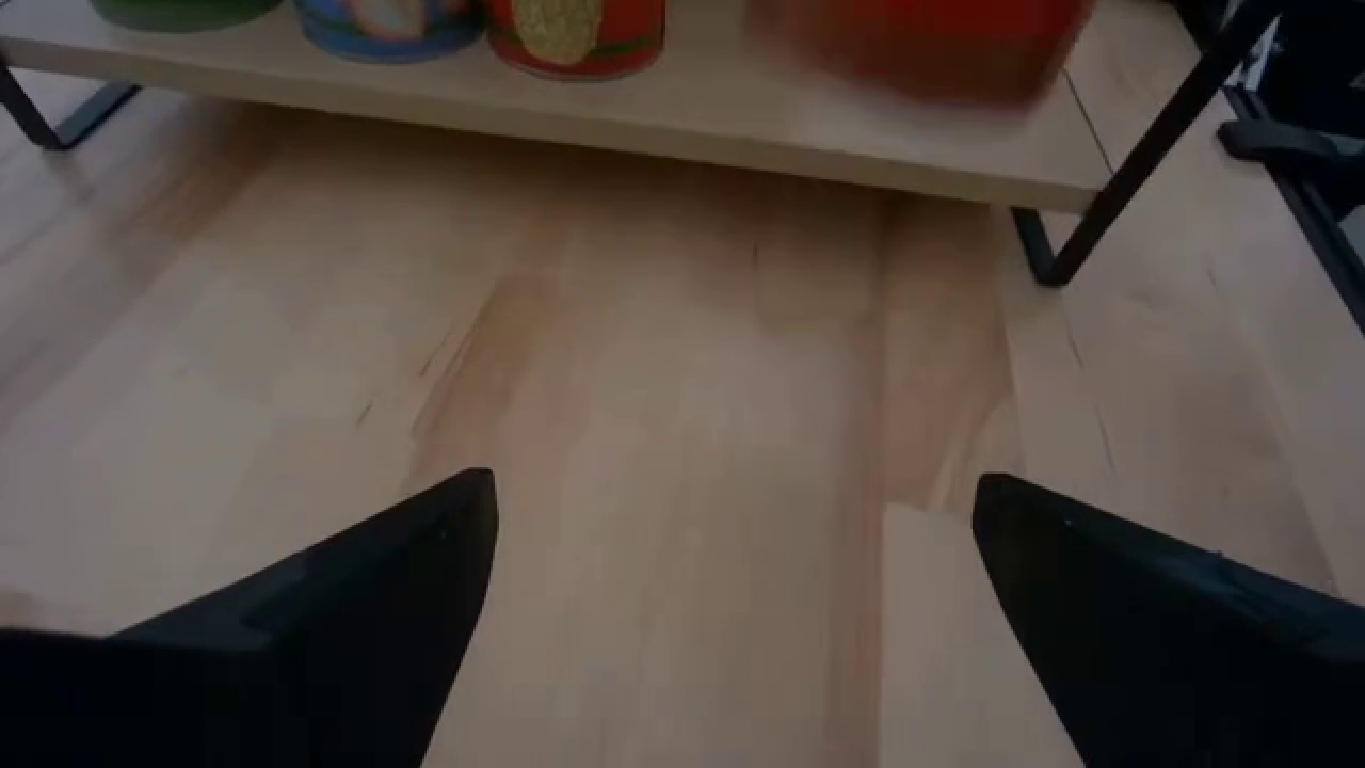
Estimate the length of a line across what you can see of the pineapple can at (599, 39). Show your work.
Actual size ≈ 6.4 cm
Edge pixels: (491, 39), (662, 39)
Size in pixels = 662 − 491 = 171 px
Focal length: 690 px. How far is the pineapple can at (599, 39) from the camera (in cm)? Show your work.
Depth = focal length × actual size ÷ size in pixels = 690 × 6.4 ÷ 171 = 25.8 cm
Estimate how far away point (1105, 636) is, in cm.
8.0
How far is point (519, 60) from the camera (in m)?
0.251
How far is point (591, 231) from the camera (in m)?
0.266
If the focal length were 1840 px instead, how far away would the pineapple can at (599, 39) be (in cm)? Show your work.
Depth = focal length × actual size ÷ size in pixels = 1840 × 6.4 ÷ 171 = 68.9 cm
